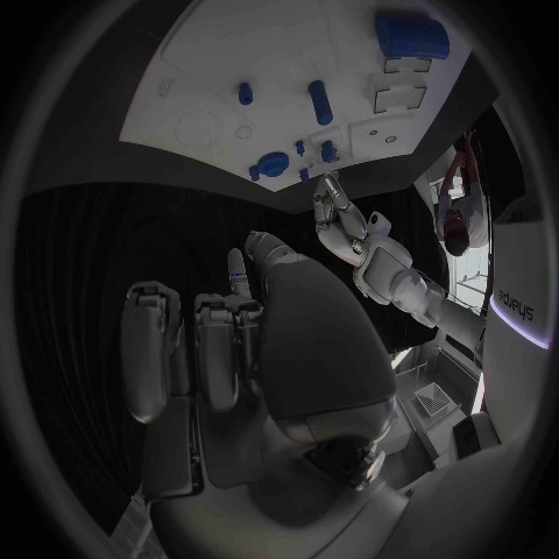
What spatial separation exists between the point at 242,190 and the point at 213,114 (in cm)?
26.3

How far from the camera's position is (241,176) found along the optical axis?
310 mm

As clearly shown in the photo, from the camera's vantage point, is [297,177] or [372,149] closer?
[372,149]

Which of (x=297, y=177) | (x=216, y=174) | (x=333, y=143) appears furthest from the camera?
(x=297, y=177)

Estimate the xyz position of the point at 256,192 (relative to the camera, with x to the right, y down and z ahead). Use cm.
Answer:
(-5.4, -20.6, 43.6)

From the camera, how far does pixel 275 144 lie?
0.751 feet

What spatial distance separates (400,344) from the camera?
1.077 metres

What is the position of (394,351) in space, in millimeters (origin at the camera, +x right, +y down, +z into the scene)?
(1064, 513, 1100)

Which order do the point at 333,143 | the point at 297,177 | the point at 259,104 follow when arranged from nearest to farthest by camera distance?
the point at 259,104
the point at 333,143
the point at 297,177

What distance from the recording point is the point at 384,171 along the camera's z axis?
0.365 m

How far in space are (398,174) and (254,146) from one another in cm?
47.8

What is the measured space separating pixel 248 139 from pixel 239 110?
2.92 inches

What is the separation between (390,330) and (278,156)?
1.382 metres

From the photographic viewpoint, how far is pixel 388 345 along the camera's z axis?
43.37 inches

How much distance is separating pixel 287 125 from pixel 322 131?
62 mm

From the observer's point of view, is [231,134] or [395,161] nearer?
[231,134]

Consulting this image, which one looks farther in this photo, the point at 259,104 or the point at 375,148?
the point at 375,148

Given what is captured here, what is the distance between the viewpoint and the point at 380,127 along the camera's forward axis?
173mm

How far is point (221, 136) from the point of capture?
180 millimetres

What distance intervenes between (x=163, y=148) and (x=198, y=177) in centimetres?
11.4

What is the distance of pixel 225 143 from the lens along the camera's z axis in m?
0.196

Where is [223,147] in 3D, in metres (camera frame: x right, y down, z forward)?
(-0.081, -0.165, 0.203)

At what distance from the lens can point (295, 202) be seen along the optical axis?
612 millimetres
